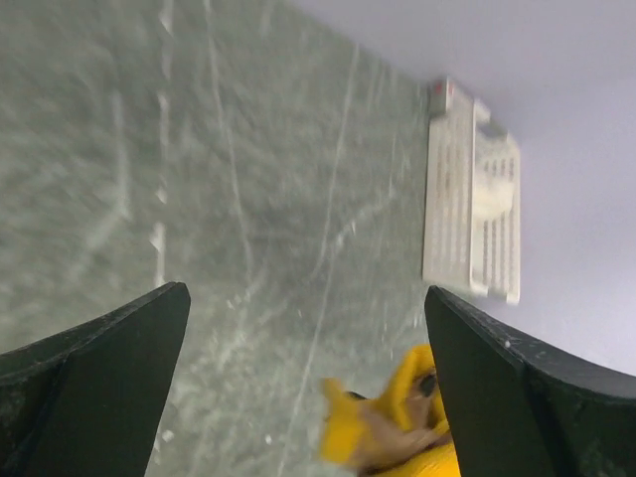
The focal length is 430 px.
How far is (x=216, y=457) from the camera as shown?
0.39m

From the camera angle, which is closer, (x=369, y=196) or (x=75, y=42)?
(x=75, y=42)

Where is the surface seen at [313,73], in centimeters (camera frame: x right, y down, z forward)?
(-0.5, -20.0, 51.8)

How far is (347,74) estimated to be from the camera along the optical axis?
565 millimetres

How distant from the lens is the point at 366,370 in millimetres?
548

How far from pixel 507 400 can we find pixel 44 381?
0.08m

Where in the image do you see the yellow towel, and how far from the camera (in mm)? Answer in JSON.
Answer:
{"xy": [341, 434], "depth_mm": 199}

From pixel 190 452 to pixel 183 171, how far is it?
0.804ft

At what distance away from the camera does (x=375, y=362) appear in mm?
563

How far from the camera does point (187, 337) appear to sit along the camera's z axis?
1.230ft

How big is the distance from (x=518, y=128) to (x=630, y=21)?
26.8 cm

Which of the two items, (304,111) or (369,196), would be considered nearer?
(304,111)

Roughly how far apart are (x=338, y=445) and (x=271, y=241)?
27.5cm

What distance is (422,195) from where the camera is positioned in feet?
2.24

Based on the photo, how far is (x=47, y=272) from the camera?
11.87 inches

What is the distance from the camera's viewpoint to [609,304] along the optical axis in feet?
2.22

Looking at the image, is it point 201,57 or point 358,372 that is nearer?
point 201,57

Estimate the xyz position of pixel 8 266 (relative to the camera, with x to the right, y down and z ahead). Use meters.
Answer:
(-0.206, 0.019, 0.286)
